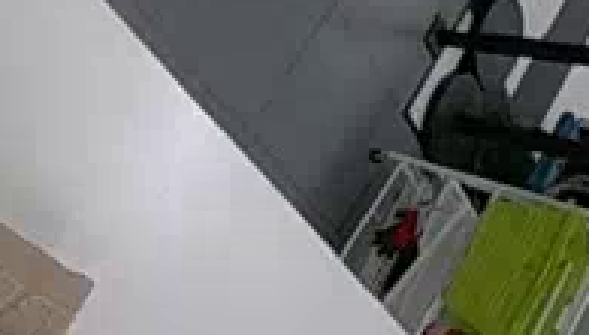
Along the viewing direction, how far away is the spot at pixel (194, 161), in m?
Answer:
0.34
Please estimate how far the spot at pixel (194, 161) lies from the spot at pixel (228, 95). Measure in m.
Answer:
1.14
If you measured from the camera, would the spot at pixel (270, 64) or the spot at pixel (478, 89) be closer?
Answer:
spot at pixel (270, 64)
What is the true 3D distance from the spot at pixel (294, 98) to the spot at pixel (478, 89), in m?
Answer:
0.83
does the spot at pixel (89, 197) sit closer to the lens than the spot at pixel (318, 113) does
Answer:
yes
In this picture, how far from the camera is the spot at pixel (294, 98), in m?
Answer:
1.63
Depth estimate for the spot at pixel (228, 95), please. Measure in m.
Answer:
1.46
